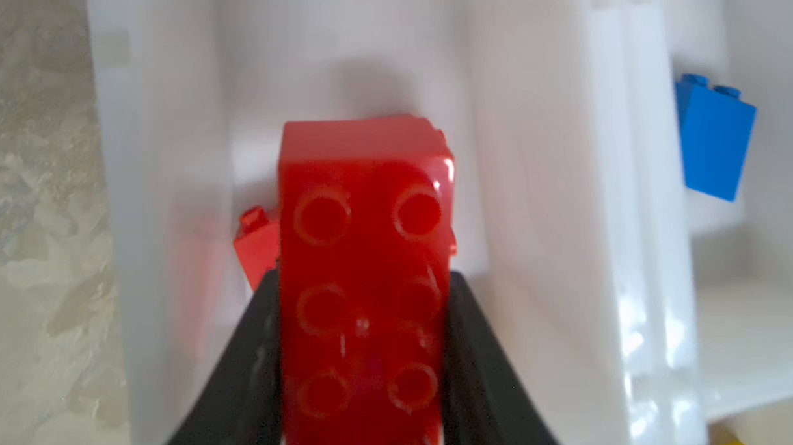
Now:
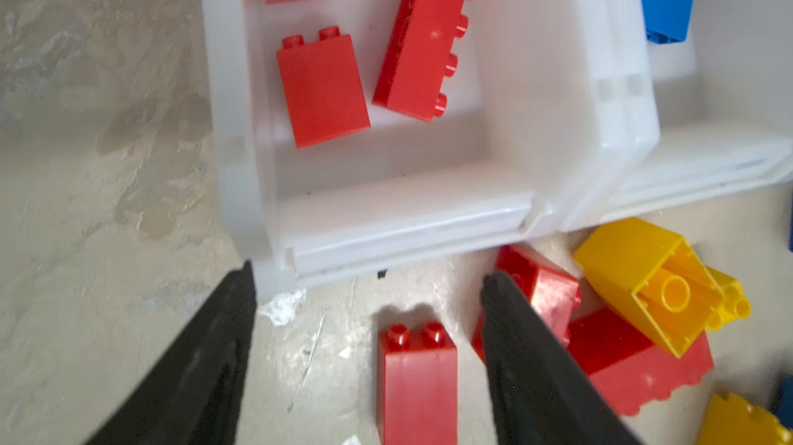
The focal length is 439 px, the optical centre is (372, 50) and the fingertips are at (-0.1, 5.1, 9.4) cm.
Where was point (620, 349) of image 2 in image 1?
out of view
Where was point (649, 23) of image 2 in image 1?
[692, 181]
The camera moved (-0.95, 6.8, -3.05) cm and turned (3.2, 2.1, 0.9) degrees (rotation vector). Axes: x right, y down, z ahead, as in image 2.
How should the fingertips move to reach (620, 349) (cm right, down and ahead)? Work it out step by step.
Same point in image 1: out of view, so can't triangulate
Depth ≈ 18.5 cm
Right of the camera ≈ 10.5 cm
Down from the camera ≈ 11.8 cm
From the fingertips = (right, down, depth) − fingertips = (10.5, 11.8, 18.5) − (-0.1, 5.1, 9.4) = (10.6, 6.7, 9.1) cm
Between the fingers? no
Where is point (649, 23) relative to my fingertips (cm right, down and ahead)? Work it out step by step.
Same point in image 1: (692, 181)
Lens distortion: small
With the camera's turn undone = (692, 181) rotated by (-3.2, -2.1, -0.9) degrees = (676, 199)
Disparity in y = 199 − 23 = 176 px
Pixels from centre = 199 − 50 = 149 px
Depth = (focal length × move down − pixels from centre × move ahead) / disparity = (439 × 6.8 − 149 × (-3.05)) / 176 = (2985.2 − (-454.45)) / 176 = 3439.65 / 176 = 19.5 cm
Right of the camera = (x − centre x) × depth / focal length = (649 − 372) × 19.5 / 439 = 12.3 cm
Down from the camera = (y − centre y) × depth / focal length = (23 − 50) × 19.5 / 439 = -1.2 cm
From the fingertips = (right, down, depth) − fingertips = (12.3, -1.2, 19.5) − (-0.1, 5.1, 9.4) = (12.4, -6.3, 10.1) cm
Between the fingers? no
